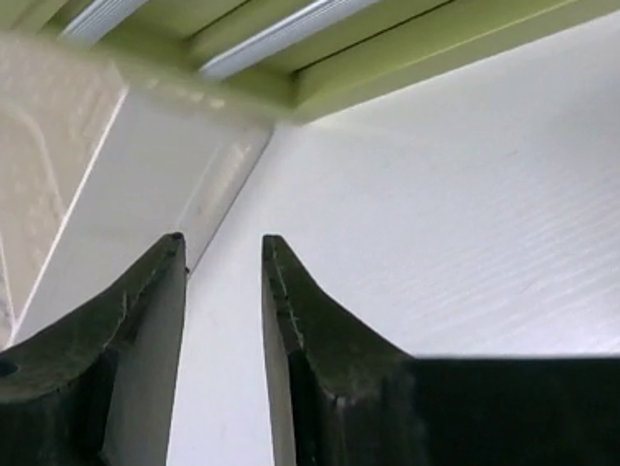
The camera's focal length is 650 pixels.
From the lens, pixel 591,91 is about 22 cm away.
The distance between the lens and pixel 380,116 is 29 cm.
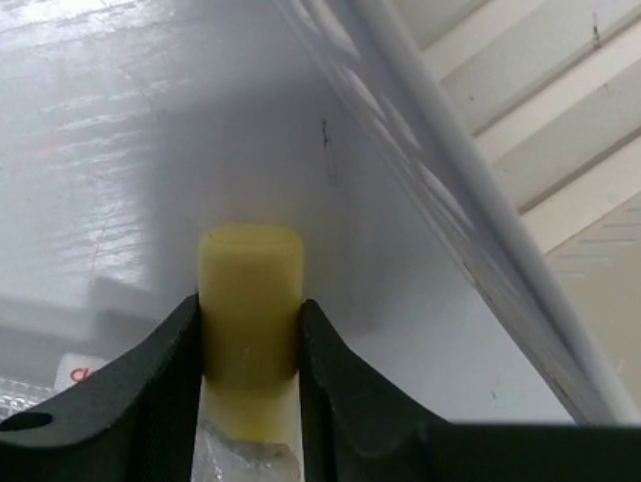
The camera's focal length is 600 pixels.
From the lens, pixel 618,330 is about 17 cm away.
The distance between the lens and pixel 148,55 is 12 cm.
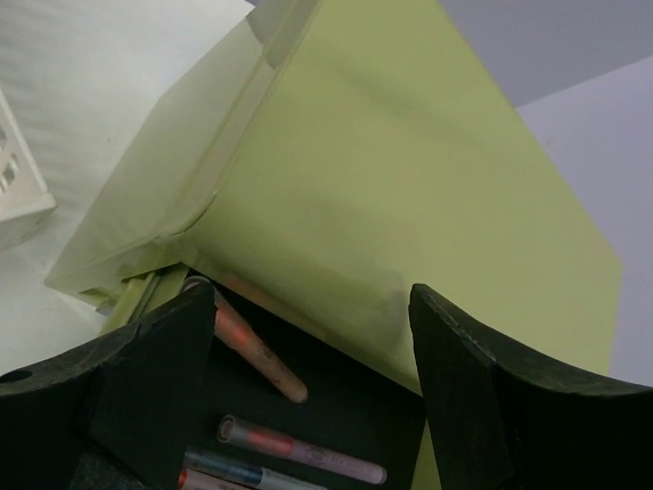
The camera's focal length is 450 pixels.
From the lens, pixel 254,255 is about 13 cm away.
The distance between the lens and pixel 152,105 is 31 cm.
